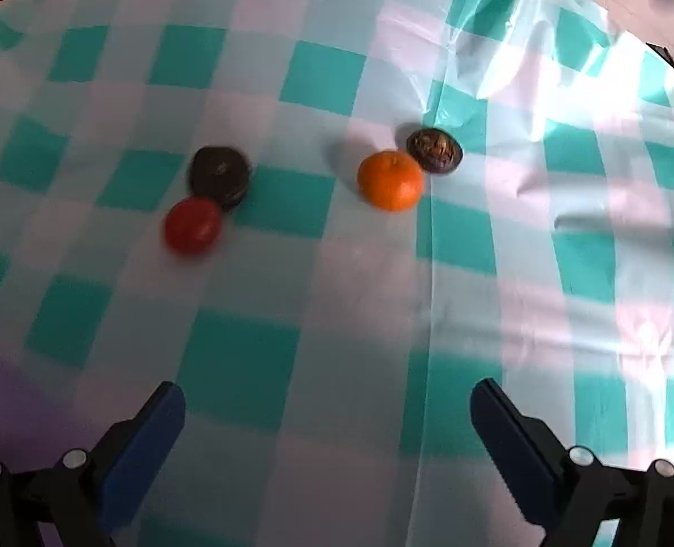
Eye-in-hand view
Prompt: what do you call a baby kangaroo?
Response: a joey

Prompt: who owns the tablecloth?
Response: i can't tell who owns it from a photo.

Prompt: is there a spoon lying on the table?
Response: no, there's no spoon

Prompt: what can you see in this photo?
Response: a small orange citrus fruit, a shiny red round thing, two dark brown roundish things, a checked tablecloth and two gripper fingers.

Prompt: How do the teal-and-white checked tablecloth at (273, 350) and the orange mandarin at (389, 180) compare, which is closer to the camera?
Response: teal-and-white checked tablecloth

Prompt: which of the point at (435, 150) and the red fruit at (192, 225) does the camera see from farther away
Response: point at (435, 150)

